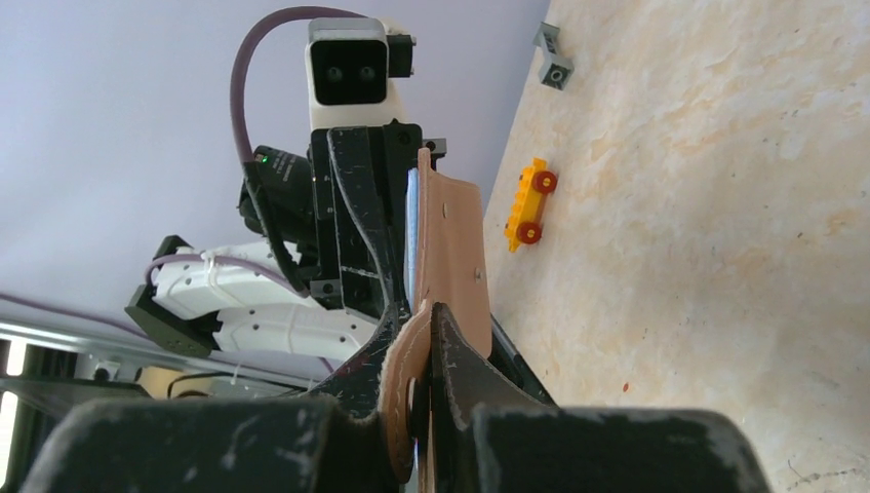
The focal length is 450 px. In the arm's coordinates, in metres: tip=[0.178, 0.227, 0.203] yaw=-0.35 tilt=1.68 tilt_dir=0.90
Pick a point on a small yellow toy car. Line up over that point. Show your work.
Small yellow toy car: pixel (539, 180)
Going straight down, the gripper lands at: (865, 431)
Gap right in the picture ~ -0.056 m
Gap up in the picture ~ 0.385 m
Picture right, in the arm's axes = (cos(yaw), sin(yaw)) = (cos(-0.35), sin(-0.35)) = (0.939, -0.343)
Picture up, in the arm's axes = (-sin(yaw), cos(yaw)) = (0.343, 0.939)
Move = gap right * picture right + gap up * picture up = -0.056 * (0.939, -0.343) + 0.385 * (0.343, 0.939) = (0.079, 0.381) m
Goal = tip + move = (0.178, 0.227) + (0.079, 0.381) = (0.257, 0.608) m
Distance to move = sqrt(0.079**2 + 0.381**2) = 0.389 m
Lined up to begin with (within 0.02 m)? 0.389 >= 0.02, so no
